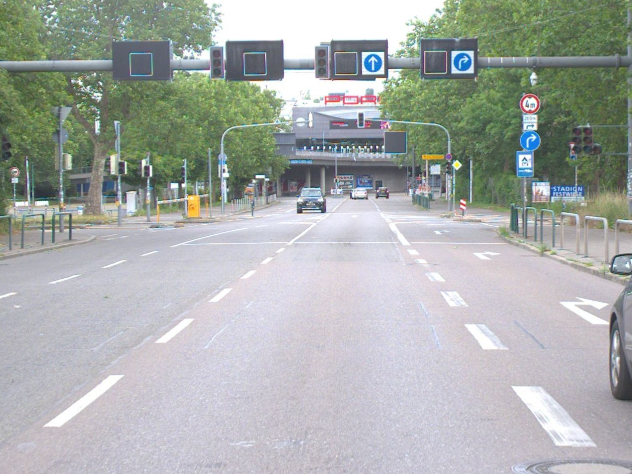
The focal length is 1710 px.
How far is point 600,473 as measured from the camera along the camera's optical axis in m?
9.23

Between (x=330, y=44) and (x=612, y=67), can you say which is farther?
(x=612, y=67)

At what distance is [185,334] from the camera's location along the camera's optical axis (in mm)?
17675

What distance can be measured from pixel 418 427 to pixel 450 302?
37.5 ft

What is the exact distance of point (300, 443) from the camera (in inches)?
407

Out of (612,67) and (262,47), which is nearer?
(262,47)

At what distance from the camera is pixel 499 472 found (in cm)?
934

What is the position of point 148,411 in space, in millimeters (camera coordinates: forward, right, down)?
(11737, -1142, 1180)

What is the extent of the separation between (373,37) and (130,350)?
3852 centimetres

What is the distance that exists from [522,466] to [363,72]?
44847mm

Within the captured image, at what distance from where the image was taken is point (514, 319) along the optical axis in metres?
19.3

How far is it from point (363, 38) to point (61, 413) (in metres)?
42.9

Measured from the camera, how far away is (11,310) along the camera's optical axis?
21317 mm

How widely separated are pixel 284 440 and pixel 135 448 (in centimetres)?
90

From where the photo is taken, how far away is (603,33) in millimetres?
58129

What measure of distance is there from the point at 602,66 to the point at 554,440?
48753 mm

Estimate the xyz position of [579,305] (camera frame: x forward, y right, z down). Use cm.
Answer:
(2215, 341, 88)

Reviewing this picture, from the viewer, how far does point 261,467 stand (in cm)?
953

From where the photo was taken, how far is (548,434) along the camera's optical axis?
1069 cm

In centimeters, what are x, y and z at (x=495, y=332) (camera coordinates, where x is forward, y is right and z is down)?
(1779, 187, 99)
